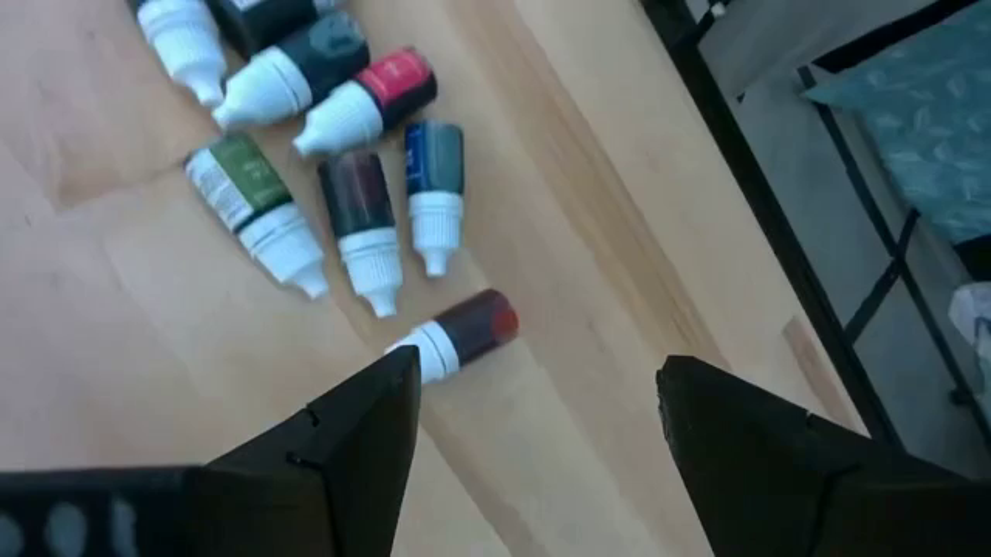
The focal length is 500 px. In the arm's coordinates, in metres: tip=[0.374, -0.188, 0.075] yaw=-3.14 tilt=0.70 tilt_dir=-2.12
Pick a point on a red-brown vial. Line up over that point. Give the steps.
Red-brown vial: pixel (462, 331)
Spot straight below the gripper: (454, 381)
Gap right in the image ≈ -0.004 m
Gap up in the image ≈ 0.014 m
Image right, in the arm's axes = (cos(yaw), sin(yaw)) = (cos(-3.14), sin(-3.14)) = (-1.000, -0.002)
Image up, in the arm's axes = (-sin(yaw), cos(yaw)) = (0.002, -1.000)
Move = gap right × image right + gap up × image up = -0.004 × (-1.000, -0.002) + 0.014 × (0.002, -1.000) = (0.004, -0.014) m
Goal = tip + move = (0.374, -0.188) + (0.004, -0.014) = (0.378, -0.202) m
Distance to move = √(0.004² + (-0.014)²) = 0.015 m
Lined up before moving (within 0.02 m)? 0.015 < 0.02, so yes
